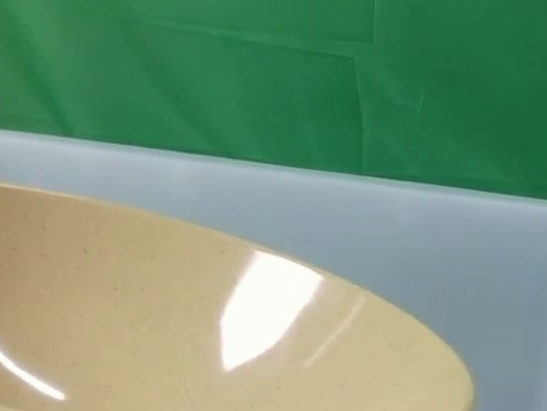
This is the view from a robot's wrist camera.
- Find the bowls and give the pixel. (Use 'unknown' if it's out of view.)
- (40, 368)
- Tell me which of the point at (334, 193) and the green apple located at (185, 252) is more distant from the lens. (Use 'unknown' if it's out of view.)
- unknown
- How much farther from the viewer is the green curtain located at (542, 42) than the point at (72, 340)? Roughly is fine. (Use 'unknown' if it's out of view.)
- 23 cm behind.
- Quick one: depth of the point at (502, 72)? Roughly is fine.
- The point at (502, 72) sits about 64 cm away.
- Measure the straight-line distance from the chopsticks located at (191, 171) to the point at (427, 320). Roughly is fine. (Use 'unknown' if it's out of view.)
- unknown
